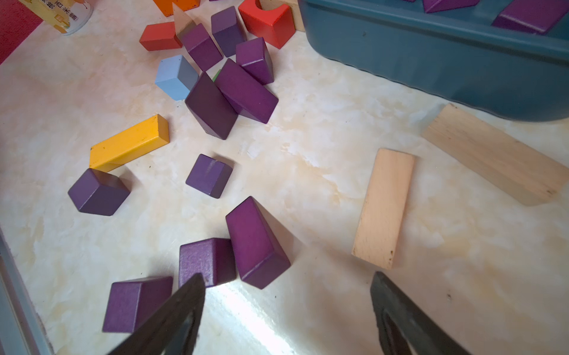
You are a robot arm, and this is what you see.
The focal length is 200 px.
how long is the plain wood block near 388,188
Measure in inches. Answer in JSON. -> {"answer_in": 2.9}
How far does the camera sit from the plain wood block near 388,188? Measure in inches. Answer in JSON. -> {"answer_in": 5.4}
